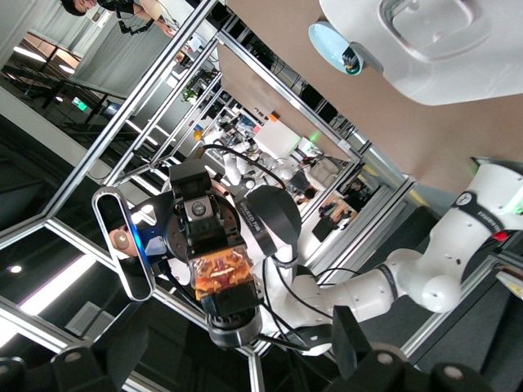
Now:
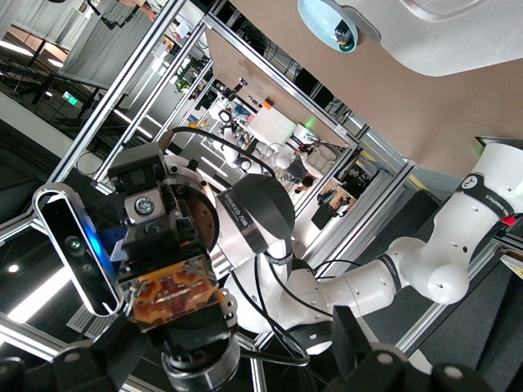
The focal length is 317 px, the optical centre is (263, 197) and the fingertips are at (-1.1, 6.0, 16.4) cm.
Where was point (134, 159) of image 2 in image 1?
[190, 174]
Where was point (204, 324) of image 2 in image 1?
[243, 294]
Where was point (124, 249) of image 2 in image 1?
[188, 238]
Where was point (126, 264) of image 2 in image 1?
[189, 248]
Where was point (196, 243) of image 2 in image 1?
[239, 237]
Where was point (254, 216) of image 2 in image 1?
[266, 222]
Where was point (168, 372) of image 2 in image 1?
[212, 329]
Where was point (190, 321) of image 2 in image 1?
[233, 291]
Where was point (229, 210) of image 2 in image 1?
[244, 216]
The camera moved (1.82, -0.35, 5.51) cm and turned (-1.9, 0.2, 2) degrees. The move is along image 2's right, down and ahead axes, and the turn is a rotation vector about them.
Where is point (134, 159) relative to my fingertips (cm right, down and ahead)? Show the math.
Match in image 1: (190, 174)
Lens distortion: small
Without the rotation = (190, 174) rotated by (1.9, -0.2, -2) degrees = (188, 166)
Shift in x = 188 - 134 = 54 px
Pixels from centre = 188 - 263 = -75 px
Depth = (focal length * move right - pixels from centre * move ahead) / shift = (317 * 1.82 - (-75) * 5.51) / 54 = (576.94 - (-413.25)) / 54 = 990.19 / 54 = 18.3 cm
Right of the camera = (x - centre x) * depth / focal length = (134 - 263) * 18.3 / 317 = -7.4 cm
Down from the camera = (y - centre y) * depth / focal length = (159 - 197) * 18.3 / 317 = -2.2 cm
From the fingertips = (right, down, depth) - fingertips = (-7.4, -2.2, 18.3) - (-1.1, 6.0, 16.4) = (-6.3, -8.2, 1.9) cm
Between the fingers? no
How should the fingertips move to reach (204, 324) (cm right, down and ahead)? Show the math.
Match in image 1: (243, 294)
Lens distortion: small
Without the rotation = (243, 294) rotated by (1.9, -0.2, -2) degrees = (245, 283)
Shift in x = 245 - 204 = 41 px
Pixels from centre = 245 - 263 = -18 px
Depth = (focal length * move right - pixels from centre * move ahead) / shift = (317 * 1.82 - (-18) * 5.51) / 41 = (576.94 - (-99.18)) / 41 = 676.12 / 41 = 16.5 cm
Right of the camera = (x - centre x) * depth / focal length = (204 - 263) * 16.5 / 317 = -3.1 cm
Down from the camera = (y - centre y) * depth / focal length = (324 - 197) * 16.5 / 317 = 6.6 cm
From the fingertips = (right, down, depth) - fingertips = (-3.1, 6.6, 16.5) - (-1.1, 6.0, 16.4) = (-2.0, 0.6, 0.1) cm
Between the fingers? yes
